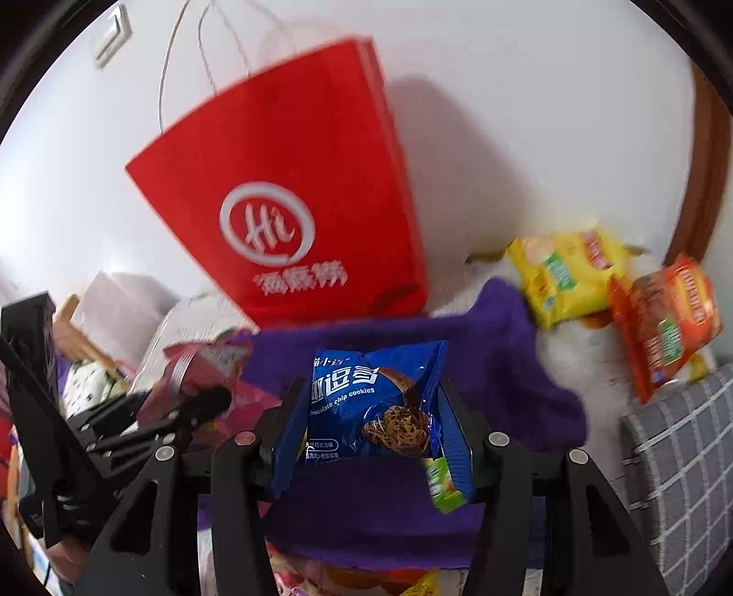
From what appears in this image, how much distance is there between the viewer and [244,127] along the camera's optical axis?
146 mm

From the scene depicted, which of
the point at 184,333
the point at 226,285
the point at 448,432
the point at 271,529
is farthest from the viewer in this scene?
the point at 184,333

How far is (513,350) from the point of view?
0.223 meters

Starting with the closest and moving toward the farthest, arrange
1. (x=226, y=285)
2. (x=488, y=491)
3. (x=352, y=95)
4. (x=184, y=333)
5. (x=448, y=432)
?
(x=488, y=491) → (x=448, y=432) → (x=352, y=95) → (x=226, y=285) → (x=184, y=333)

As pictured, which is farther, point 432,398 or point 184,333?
point 184,333

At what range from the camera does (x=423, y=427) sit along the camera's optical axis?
0.103 meters

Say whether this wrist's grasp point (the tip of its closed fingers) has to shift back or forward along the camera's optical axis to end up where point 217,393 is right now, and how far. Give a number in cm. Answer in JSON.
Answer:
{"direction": "forward", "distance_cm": 3.0}

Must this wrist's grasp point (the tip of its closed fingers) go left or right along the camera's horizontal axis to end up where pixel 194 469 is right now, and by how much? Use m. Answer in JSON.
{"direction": "left", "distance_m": 0.054}

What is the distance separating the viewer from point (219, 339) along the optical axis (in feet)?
1.249

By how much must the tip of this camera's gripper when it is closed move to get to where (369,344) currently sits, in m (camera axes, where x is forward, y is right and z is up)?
(0.145, -0.003, 0.006)

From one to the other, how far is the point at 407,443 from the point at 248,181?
19.9 centimetres

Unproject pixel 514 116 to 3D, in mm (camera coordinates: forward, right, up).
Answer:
(221, 153, 211)

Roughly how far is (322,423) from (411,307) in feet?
0.666

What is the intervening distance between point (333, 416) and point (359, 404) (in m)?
0.012

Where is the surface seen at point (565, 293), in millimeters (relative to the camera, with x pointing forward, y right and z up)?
(227, 186, 18)

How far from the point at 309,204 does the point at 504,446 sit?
0.195 metres

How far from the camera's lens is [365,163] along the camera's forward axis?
6.76 inches

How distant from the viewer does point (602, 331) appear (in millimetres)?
232

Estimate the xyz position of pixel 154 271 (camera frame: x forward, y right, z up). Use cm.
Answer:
(44.5, -44.3, 8.3)

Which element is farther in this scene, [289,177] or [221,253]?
[221,253]

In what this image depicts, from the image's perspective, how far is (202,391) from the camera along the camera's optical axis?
15.3 centimetres

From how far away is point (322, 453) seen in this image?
105 mm

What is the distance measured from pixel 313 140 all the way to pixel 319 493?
10.74 inches

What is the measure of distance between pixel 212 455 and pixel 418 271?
227mm

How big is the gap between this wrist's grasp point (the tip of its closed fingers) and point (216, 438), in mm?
119

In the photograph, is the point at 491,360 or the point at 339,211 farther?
the point at 491,360

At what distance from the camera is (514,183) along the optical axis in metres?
0.281
